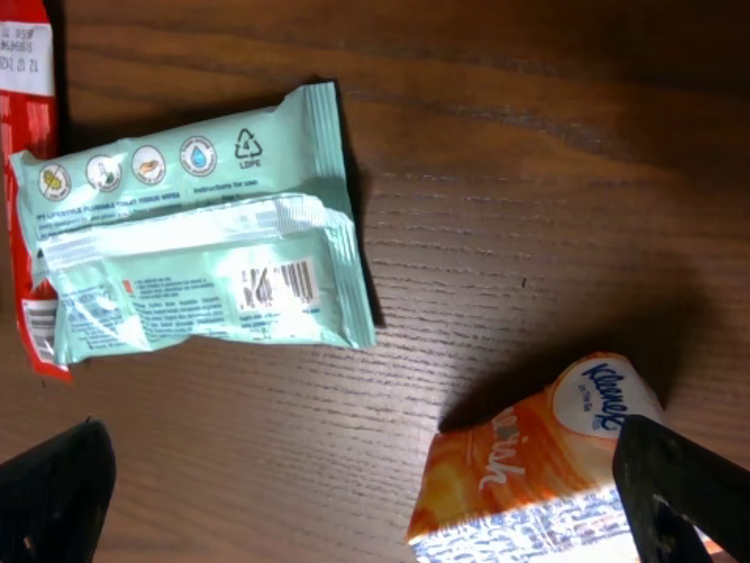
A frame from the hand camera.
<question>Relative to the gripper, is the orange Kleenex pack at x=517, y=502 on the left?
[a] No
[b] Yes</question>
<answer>a</answer>
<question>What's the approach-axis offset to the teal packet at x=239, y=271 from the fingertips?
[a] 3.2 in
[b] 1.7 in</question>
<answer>a</answer>
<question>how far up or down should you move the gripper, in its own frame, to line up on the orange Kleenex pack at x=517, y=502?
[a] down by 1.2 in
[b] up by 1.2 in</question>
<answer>a</answer>
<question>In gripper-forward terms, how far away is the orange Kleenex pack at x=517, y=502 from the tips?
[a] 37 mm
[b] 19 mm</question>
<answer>b</answer>
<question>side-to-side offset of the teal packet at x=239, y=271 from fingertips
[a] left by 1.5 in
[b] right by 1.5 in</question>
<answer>a</answer>
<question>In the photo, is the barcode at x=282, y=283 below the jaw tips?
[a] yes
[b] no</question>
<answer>b</answer>
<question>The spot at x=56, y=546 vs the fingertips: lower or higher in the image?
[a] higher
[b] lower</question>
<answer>b</answer>
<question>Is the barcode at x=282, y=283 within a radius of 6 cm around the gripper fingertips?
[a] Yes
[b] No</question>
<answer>b</answer>
